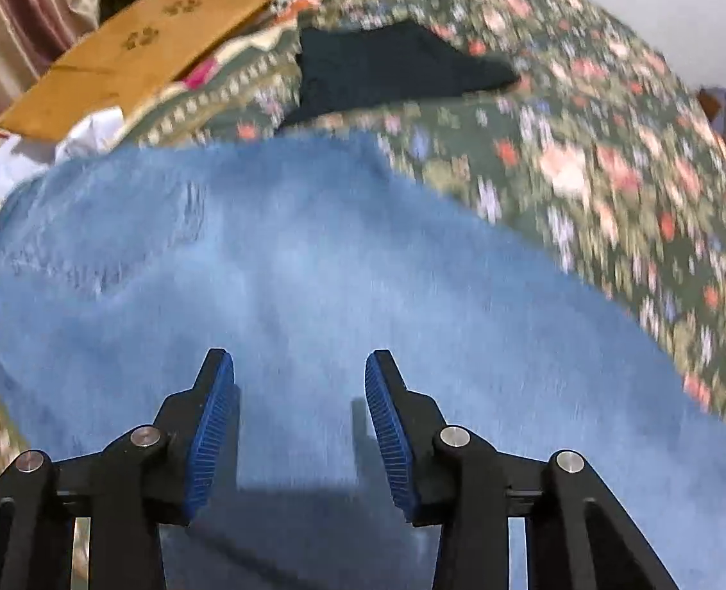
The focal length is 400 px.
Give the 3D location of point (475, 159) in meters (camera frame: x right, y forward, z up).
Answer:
(0.086, 0.275, 0.098)

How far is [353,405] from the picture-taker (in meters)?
0.155

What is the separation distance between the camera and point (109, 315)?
16.9cm

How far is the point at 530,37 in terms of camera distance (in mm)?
469

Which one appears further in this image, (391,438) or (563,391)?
(563,391)

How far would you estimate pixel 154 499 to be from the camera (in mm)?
58

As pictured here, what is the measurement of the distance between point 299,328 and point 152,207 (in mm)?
132

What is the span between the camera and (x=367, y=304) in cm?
17.9

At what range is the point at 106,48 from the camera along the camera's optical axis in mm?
497

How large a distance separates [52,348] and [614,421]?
29.6cm

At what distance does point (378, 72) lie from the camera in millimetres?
398

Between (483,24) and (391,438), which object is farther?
(483,24)

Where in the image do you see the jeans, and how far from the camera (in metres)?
[308, 258], 0.187 metres

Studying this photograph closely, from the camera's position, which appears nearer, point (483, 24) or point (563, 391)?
point (563, 391)

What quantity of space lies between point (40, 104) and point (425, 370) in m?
0.695

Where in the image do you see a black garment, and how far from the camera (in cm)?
[390, 65], 41.1 cm

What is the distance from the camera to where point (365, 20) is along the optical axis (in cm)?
48.4

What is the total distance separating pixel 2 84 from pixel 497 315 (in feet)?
5.133

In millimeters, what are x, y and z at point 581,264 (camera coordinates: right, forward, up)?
(160, 258, 19)
